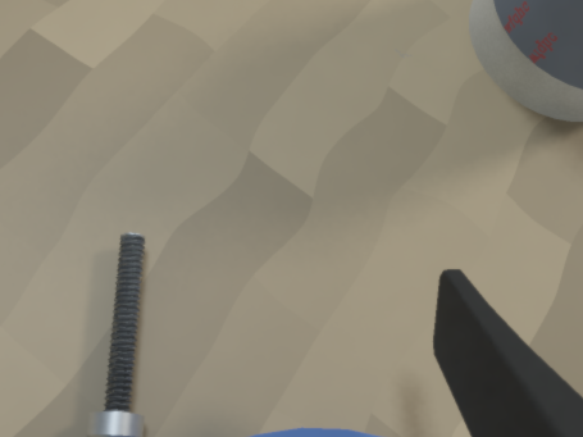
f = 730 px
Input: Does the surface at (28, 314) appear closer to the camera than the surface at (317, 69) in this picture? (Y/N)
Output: Y.
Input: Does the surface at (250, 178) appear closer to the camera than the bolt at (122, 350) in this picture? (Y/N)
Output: N.
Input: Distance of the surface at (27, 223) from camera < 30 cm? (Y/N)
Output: Y.
